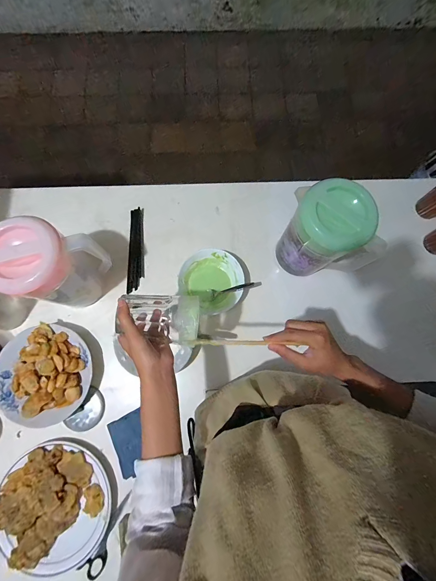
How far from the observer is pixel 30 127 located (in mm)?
1668

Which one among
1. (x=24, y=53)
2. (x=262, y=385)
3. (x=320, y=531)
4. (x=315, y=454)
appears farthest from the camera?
(x=24, y=53)

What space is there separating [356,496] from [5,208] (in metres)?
0.86

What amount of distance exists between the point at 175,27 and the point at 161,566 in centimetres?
231.4

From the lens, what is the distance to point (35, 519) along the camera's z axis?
1.625 feet

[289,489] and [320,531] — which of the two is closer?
[320,531]

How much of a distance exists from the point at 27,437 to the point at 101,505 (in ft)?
0.75

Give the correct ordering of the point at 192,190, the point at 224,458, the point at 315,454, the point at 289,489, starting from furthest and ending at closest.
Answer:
the point at 192,190 > the point at 224,458 > the point at 315,454 > the point at 289,489

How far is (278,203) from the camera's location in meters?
0.66

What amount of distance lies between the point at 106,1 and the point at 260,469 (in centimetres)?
233.5

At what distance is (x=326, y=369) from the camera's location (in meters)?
0.39

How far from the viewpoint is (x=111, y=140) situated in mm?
1608

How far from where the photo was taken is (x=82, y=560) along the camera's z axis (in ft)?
1.72

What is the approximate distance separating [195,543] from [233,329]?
0.42 metres

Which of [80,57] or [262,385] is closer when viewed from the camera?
[262,385]

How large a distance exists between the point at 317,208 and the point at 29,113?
1995 mm

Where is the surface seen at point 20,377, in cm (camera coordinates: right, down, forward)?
(-38.8, 17.0, 53.5)

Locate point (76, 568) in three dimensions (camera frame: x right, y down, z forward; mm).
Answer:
(-264, 519, 519)

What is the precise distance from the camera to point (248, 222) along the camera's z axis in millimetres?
678

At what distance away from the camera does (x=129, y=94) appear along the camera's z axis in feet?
5.70

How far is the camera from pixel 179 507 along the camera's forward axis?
1.075ft

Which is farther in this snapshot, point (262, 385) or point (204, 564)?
point (262, 385)

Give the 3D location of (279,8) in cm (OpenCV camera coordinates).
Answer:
(36.4, -167.2, 157.0)
